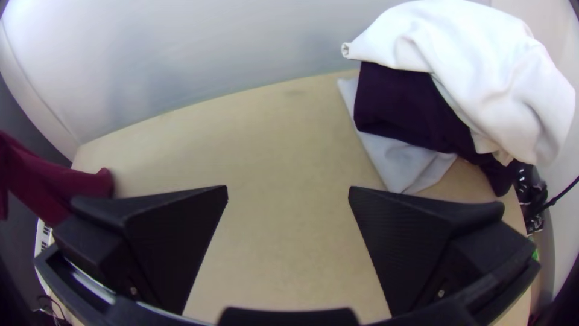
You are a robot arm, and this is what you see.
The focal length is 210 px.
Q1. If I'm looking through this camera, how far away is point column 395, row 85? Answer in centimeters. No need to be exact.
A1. roughly 20 cm

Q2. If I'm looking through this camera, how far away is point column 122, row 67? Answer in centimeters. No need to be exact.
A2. roughly 44 cm

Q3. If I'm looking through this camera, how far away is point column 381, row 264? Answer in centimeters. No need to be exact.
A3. roughly 7 cm

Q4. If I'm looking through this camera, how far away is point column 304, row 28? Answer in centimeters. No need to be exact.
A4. roughly 42 cm

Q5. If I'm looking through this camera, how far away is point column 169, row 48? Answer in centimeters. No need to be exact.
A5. roughly 42 cm

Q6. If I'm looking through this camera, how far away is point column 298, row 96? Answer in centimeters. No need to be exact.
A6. roughly 35 cm

